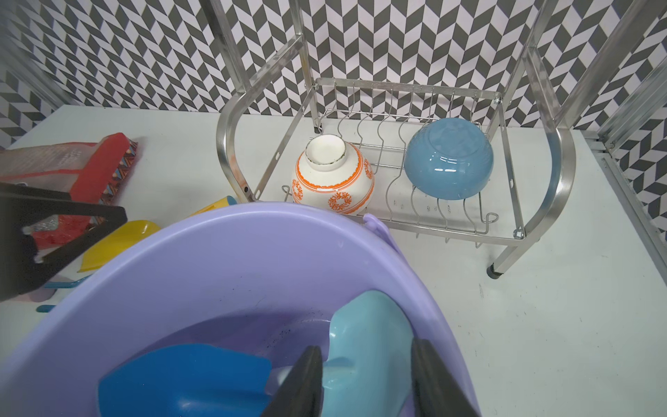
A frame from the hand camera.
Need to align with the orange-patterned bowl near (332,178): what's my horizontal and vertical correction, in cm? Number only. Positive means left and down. 2.4, -0.9
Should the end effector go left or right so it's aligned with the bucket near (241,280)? left
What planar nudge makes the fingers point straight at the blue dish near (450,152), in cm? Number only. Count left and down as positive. -11.3, -3.1
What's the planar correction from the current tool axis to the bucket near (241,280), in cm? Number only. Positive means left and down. 8.2, 2.6
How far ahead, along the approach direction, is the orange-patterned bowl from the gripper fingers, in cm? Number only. 19.0
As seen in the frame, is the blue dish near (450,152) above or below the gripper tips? above
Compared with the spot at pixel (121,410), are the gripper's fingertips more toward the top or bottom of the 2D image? top
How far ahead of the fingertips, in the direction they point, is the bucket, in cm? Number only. 7.1
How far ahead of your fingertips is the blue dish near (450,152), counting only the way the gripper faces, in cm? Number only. 21.7
